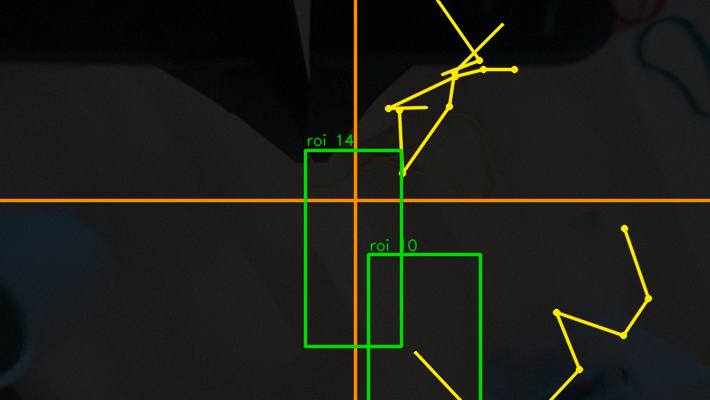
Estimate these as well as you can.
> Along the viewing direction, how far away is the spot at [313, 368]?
30.8 cm
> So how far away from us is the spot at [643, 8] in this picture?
23.2 cm
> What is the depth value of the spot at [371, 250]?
28.1 cm
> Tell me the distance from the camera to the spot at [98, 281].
27.8 cm
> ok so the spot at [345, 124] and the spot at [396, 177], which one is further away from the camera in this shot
The spot at [396, 177]
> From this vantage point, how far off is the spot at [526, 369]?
28.1 cm
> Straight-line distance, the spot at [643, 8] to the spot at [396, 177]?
18.2 cm
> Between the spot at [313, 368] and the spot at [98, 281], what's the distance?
17.3 cm
